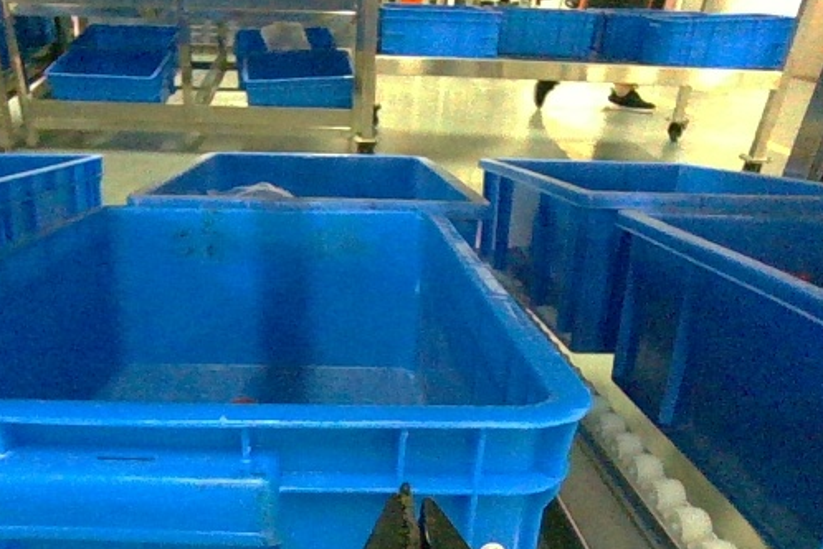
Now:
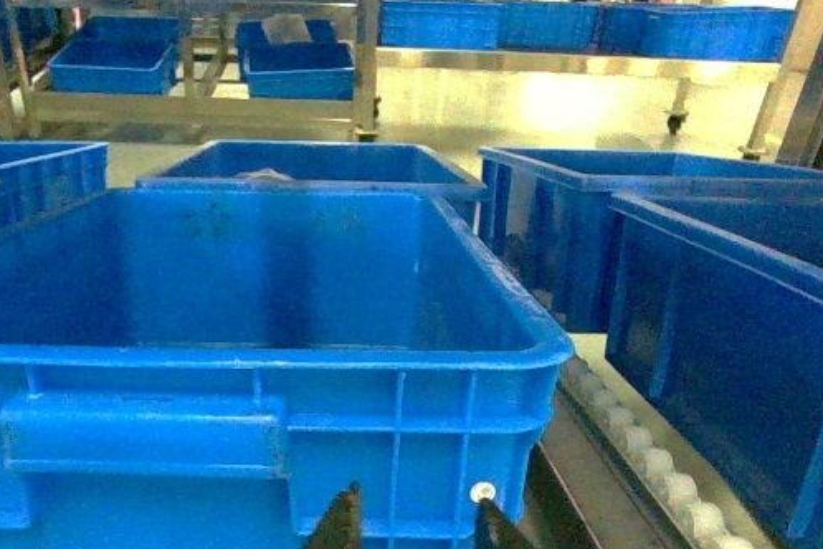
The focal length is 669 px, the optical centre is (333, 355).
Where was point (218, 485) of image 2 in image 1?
[204, 548]
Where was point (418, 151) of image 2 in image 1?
[419, 163]
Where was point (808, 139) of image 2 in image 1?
[818, 149]
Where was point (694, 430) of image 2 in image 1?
[707, 460]
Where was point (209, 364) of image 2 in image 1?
[192, 422]
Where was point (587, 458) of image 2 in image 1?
[597, 494]
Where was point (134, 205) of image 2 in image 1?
[126, 224]
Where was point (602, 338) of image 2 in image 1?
[609, 358]
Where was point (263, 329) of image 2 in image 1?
[258, 352]
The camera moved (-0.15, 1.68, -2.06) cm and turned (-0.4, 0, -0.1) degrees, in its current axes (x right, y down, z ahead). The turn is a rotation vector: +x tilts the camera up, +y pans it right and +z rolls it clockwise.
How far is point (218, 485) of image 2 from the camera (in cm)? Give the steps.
In image 1: (204, 548)
Lens distortion: small
Without the rotation = (204, 548) rotated by (0.4, 0, 0.1) degrees = (204, 543)
Disparity in y = 543 - 485 = 58 px
Pixels from centre = 543 - 355 = 188 px
Depth = (focal length * move down - pixels from centre * move ahead) / disparity = (669 * 1.68 - 188 * (-2.06)) / 58 = (1123.92 - (-387.28)) / 58 = 1511.2 / 58 = 26.1 cm
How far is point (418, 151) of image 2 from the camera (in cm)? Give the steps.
In image 1: (419, 163)
Lens distortion: small
Without the rotation = (419, 163) rotated by (0.4, 0, 0.1) degrees = (420, 158)
Disparity in y = 158 - 151 = 7 px, too small to triangulate
Depth ≈ 105.7 cm
